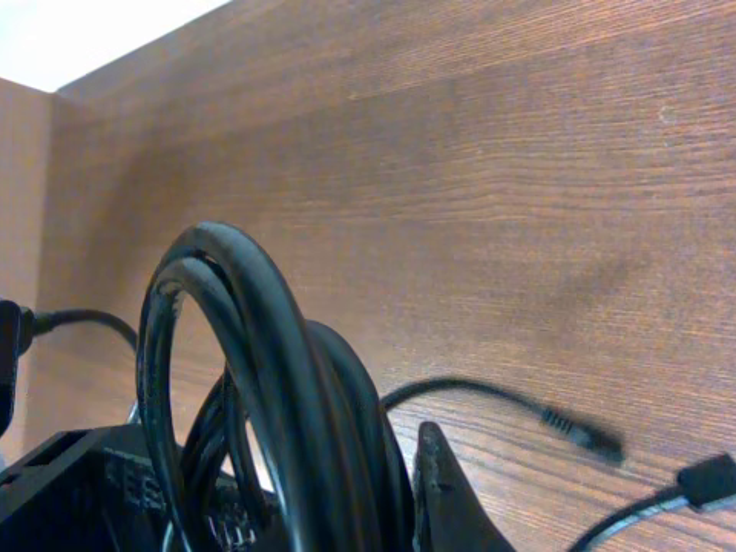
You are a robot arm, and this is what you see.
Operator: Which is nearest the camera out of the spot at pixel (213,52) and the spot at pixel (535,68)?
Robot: spot at pixel (535,68)
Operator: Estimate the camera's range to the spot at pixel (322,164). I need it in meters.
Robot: 0.43
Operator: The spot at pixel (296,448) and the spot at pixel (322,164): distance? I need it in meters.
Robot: 0.39
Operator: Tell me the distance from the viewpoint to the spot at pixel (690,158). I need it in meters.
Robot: 0.26
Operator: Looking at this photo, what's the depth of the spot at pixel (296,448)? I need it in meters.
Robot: 0.06
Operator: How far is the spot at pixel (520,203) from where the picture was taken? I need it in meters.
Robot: 0.32
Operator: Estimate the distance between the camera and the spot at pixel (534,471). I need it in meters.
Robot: 0.30
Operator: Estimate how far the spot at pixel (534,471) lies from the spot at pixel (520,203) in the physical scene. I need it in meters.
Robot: 0.17
